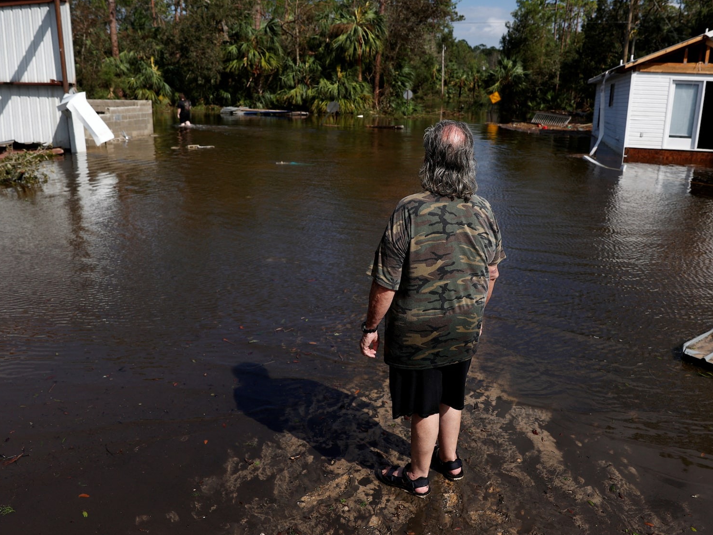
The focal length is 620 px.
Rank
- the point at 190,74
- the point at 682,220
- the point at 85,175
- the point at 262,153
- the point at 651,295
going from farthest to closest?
the point at 190,74, the point at 262,153, the point at 85,175, the point at 682,220, the point at 651,295

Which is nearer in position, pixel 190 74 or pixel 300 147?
pixel 300 147

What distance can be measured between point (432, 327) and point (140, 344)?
2.88 m

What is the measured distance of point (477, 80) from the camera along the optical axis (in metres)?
55.6

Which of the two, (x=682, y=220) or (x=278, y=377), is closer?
(x=278, y=377)

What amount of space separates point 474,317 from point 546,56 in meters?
51.0

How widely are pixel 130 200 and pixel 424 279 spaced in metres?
8.65

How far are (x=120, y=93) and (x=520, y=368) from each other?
1578 inches

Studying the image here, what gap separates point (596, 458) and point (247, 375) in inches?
91.1

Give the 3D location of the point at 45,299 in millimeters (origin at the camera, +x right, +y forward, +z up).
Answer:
(-2846, 5712, -295)

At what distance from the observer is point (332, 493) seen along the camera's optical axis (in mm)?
3110

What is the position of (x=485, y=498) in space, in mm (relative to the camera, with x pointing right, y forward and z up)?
(646, 3081, -1162)

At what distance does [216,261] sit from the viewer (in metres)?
6.99

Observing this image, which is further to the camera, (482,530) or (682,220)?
(682,220)

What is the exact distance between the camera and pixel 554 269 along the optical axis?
272 inches

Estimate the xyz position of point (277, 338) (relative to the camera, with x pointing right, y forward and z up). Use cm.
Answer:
(-63, 497, -57)

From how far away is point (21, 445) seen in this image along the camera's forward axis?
11.3ft

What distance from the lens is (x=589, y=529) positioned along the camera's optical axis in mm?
2883

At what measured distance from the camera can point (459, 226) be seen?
8.73 feet

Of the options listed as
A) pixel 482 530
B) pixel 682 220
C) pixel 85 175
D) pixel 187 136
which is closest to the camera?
pixel 482 530

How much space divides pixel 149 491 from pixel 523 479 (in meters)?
1.92

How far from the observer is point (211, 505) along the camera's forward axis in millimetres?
3000

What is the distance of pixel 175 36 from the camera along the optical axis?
43.9m
